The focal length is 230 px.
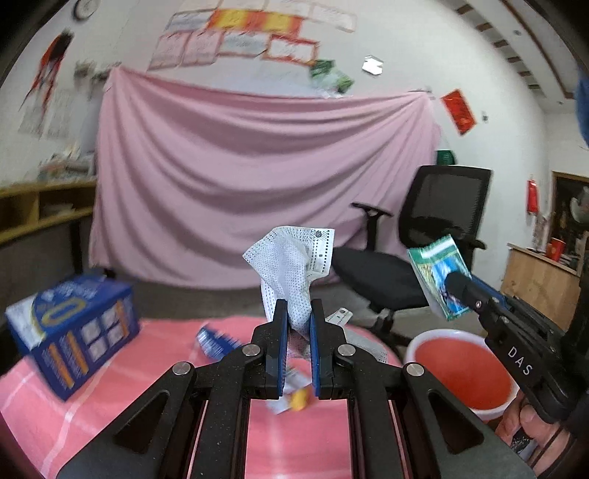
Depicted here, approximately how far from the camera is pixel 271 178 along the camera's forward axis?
0.993m

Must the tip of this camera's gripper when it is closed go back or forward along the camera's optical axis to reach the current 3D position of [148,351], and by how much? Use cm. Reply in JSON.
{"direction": "forward", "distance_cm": 9.9}

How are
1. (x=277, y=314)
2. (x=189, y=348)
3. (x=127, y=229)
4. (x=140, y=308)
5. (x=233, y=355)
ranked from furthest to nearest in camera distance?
(x=140, y=308)
(x=127, y=229)
(x=189, y=348)
(x=277, y=314)
(x=233, y=355)

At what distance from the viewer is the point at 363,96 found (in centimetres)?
101.4

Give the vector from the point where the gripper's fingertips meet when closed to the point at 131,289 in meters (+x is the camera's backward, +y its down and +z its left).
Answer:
(-0.125, 0.022, 0.233)

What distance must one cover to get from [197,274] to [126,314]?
2.611ft

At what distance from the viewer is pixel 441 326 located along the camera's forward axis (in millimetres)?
1305

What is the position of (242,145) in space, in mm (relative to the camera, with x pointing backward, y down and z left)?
(-948, -476, 244)

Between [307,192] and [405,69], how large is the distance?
3.677ft

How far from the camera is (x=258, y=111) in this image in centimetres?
90.7

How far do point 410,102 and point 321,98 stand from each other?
57.8 cm

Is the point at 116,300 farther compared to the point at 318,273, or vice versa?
the point at 116,300

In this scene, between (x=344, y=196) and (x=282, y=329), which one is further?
(x=344, y=196)

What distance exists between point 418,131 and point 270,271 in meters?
1.378

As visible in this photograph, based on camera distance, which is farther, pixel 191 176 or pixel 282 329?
pixel 191 176

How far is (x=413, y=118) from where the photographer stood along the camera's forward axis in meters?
1.044

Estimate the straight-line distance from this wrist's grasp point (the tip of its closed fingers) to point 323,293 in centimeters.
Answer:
114.4

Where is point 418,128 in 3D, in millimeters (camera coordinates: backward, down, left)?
(-1056, -714, -728)

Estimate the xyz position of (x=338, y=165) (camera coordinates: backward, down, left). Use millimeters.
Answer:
(-1033, -407, -210)

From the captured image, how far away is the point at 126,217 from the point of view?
84.6 centimetres

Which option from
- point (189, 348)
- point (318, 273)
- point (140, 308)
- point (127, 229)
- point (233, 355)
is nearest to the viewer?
point (233, 355)

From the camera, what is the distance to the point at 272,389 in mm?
62

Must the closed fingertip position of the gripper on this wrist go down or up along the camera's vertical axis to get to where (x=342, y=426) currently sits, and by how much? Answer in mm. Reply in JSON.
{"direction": "down", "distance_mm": 146}

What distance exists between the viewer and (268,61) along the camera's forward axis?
0.881 m

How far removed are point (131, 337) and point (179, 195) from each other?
32.35 inches

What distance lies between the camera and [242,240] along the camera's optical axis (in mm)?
1020

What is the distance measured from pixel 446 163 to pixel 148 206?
1596 mm
